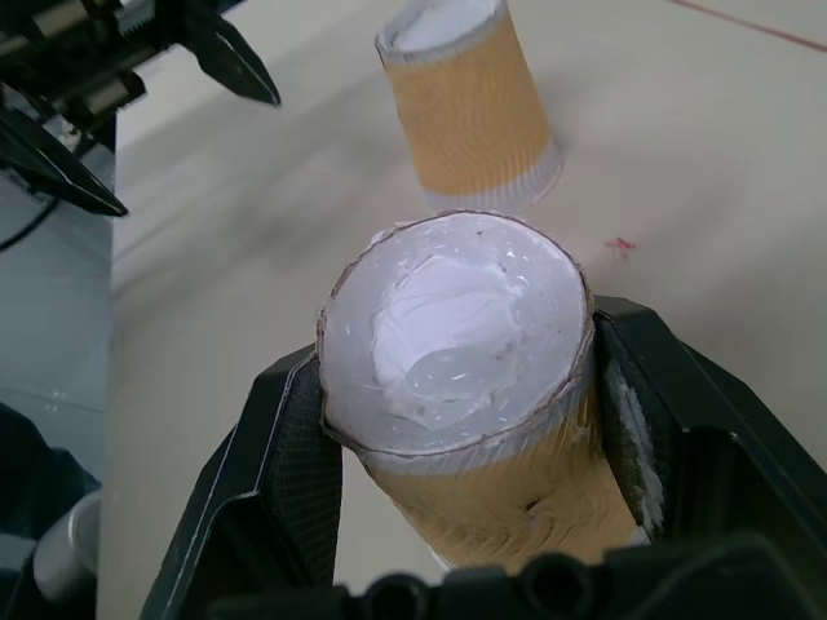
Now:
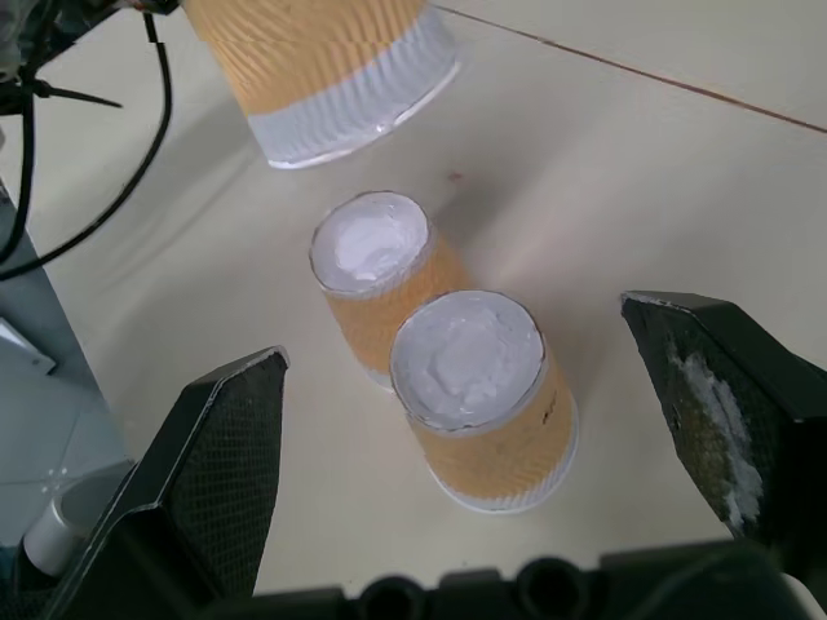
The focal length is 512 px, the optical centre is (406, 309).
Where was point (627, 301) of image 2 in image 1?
on the gripper
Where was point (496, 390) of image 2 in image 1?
moved
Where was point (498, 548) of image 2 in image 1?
out of view
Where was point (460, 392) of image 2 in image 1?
moved
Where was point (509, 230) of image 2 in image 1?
hidden
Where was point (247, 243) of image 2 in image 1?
[317, 300]
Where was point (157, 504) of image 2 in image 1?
on the gripper
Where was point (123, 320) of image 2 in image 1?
[149, 366]
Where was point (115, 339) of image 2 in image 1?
[133, 388]
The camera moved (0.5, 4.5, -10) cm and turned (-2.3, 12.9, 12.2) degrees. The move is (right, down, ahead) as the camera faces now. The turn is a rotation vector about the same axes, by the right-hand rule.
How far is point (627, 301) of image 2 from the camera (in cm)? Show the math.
Match in image 1: it moves with the camera, so can't triangulate
Estimated depth ~ 10.2 cm
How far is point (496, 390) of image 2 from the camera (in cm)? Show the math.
Match in image 1: it moved, so can't triangulate
Estimated depth ~ 15.7 cm
